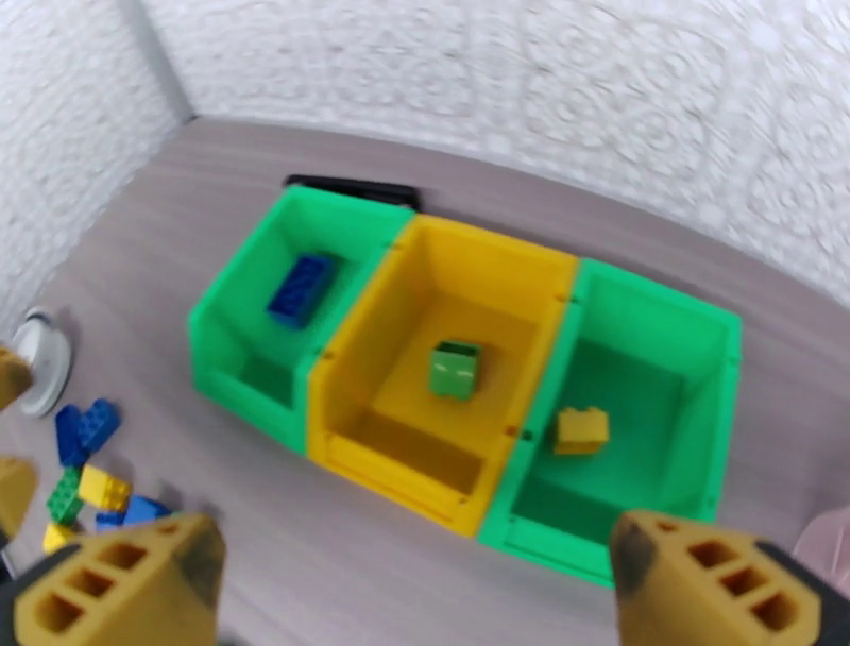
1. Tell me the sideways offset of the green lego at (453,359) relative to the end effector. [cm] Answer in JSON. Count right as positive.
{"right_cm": 2.0}
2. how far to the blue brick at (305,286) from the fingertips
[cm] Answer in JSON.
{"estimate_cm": 30.7}
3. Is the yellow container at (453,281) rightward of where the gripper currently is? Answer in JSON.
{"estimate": true}
